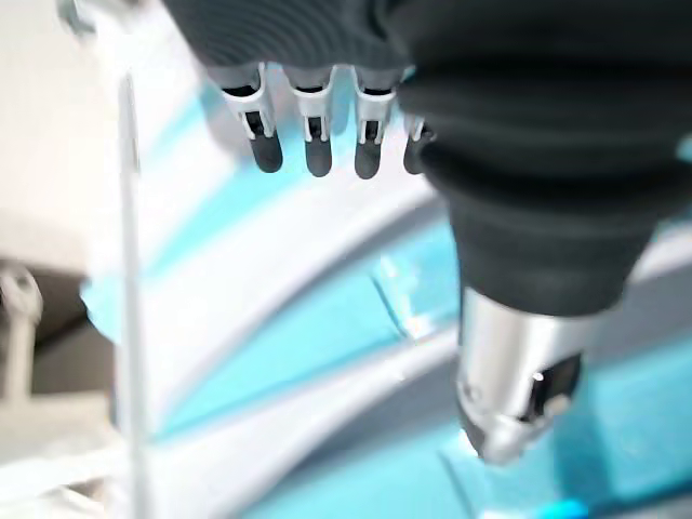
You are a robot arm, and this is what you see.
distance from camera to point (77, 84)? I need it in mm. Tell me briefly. It's about 565 millimetres away.
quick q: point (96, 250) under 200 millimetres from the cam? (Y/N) N
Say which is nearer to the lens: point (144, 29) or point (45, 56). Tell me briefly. Point (144, 29), it seems.
